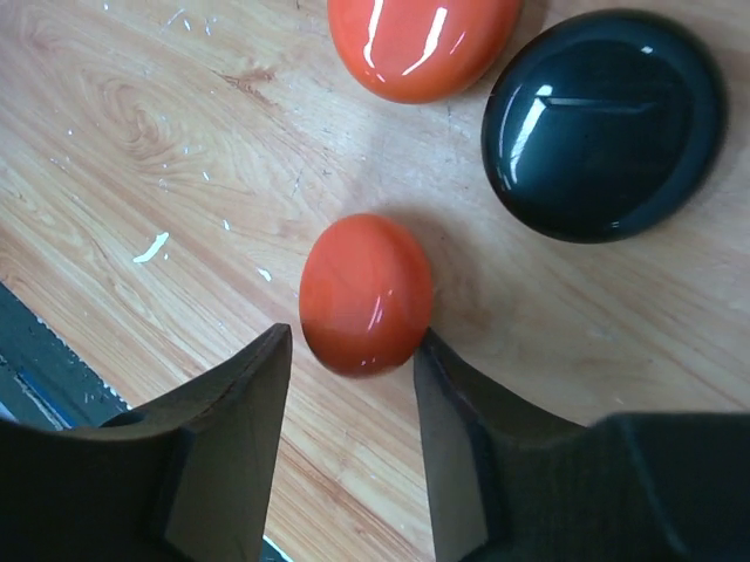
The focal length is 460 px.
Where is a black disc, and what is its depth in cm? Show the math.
Location: (602, 128)
Opposite edges: (543, 34), (665, 217)
Apparent size = √((665 - 543)² + (217 - 34)²) = 220 px
True size ≈ 4.7 cm
Distance = focal length × true size / apparent size = 460 × 4.7 / 220 = 9.8 cm
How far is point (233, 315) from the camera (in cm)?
19.7
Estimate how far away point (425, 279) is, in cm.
12.7
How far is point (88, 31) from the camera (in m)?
0.195
